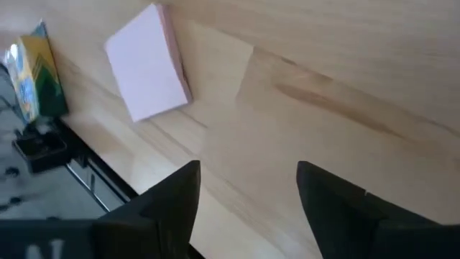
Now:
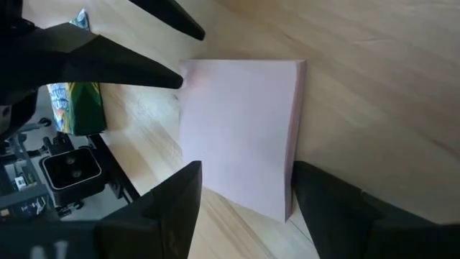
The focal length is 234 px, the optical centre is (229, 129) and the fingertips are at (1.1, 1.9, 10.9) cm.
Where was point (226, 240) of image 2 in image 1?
[158, 154]
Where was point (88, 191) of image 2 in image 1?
[54, 161]
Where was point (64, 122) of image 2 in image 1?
[30, 113]
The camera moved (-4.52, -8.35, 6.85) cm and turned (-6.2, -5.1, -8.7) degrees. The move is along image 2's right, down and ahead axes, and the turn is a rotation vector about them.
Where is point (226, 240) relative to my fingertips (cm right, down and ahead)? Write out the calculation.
In image 1: (158, 154)
Lens distortion: small
With the camera's turn undone = (158, 154) rotated by (6.2, 5.1, 8.7) degrees = (179, 119)
Shift in y = 119 - 240 = -121 px
Pixels from centre = 119 - 129 = -10 px
Depth = (focal length · move down - pixels from centre · move ahead) / shift = (234 · (-8.35) - (-10) · 6.85) / (-121) = (-1953.9 - (-68.5)) / (-121) = -1885.4 / (-121) = 15.6 cm
Right of the camera = (x - centre x) · depth / focal length = (226 - 229) · 15.6 / 234 = -0.2 cm
Down from the camera = (y - centre y) · depth / focal length = (240 - 129) · 15.6 / 234 = 7.4 cm
From the fingertips = (right, down, depth) - fingertips = (-0.2, 7.4, 15.6) - (1.1, 1.9, 10.9) = (-1.3, 5.5, 4.7) cm
Would the fingertips close on that exact spot? no
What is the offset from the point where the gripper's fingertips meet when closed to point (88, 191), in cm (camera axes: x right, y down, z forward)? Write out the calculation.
In image 1: (54, 161)
Lens distortion: small
With the camera's turn undone = (54, 161) rotated by (6.2, 5.1, 8.7) degrees = (84, 111)
Shift in y = 111 - 191 = -80 px
Pixels from centre = 111 - 129 = -18 px
Depth = (focal length · move down - pixels from centre · move ahead) / shift = (234 · (-8.35) - (-18) · 6.85) / (-80) = (-1953.9 - (-123.3)) / (-80) = -1830.6 / (-80) = 22.9 cm
Right of the camera ≈ -14.0 cm
Down from the camera ≈ 6.0 cm
From the fingertips = (right, down, depth) - fingertips = (-14.0, 6.0, 22.9) - (1.1, 1.9, 10.9) = (-15.1, 4.1, 12.0) cm
Would the fingertips close on that exact spot? no
